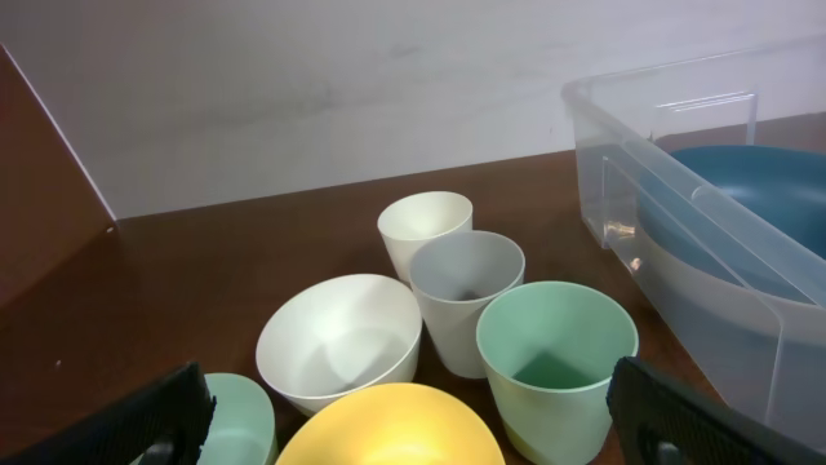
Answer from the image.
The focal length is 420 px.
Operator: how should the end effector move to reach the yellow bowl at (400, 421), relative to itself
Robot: left: 8 mm, down: 134 mm, forward: 100 mm
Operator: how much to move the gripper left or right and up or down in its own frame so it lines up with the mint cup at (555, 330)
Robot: right: 86 mm, down: 92 mm
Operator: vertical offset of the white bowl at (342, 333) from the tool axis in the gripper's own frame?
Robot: down: 161 mm
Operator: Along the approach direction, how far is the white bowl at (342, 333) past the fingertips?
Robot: approx. 212 mm
